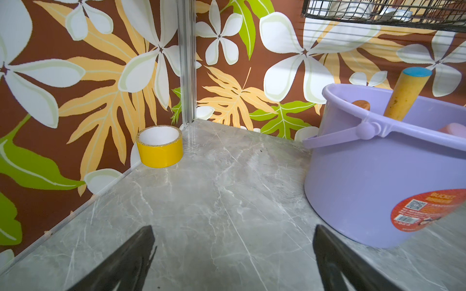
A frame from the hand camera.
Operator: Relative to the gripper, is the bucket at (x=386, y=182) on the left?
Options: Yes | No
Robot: No
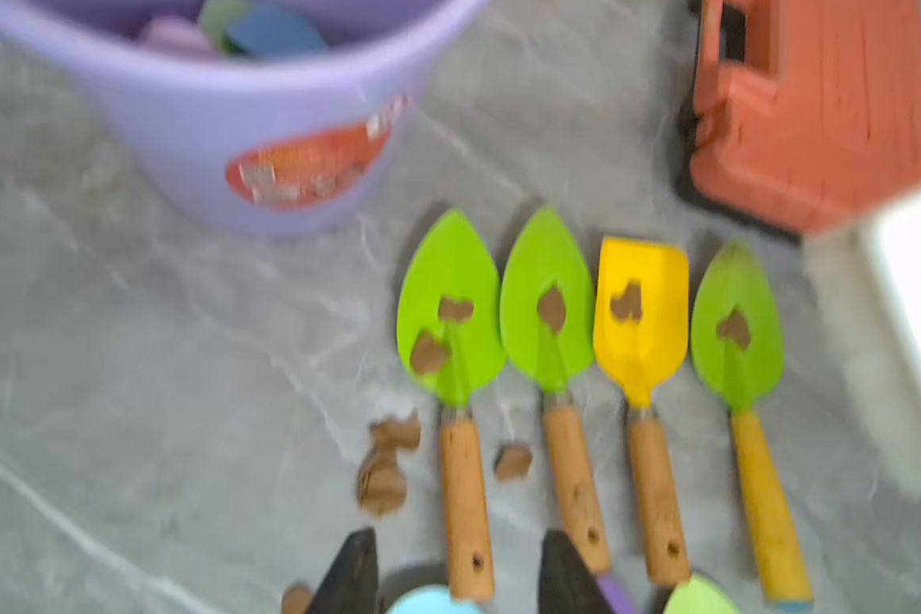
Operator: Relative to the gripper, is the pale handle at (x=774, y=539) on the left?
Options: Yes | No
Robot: No
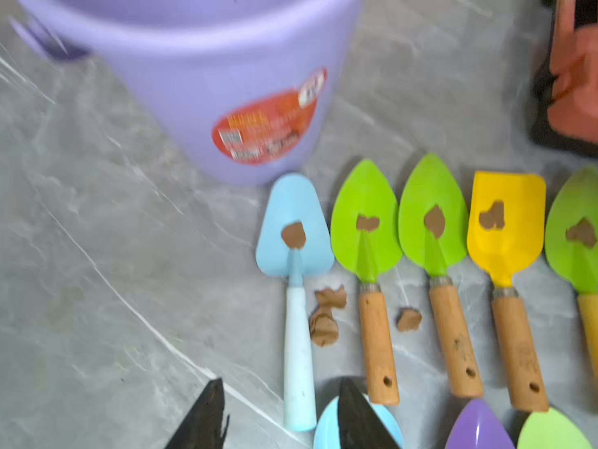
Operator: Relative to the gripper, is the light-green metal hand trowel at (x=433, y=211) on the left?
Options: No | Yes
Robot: No
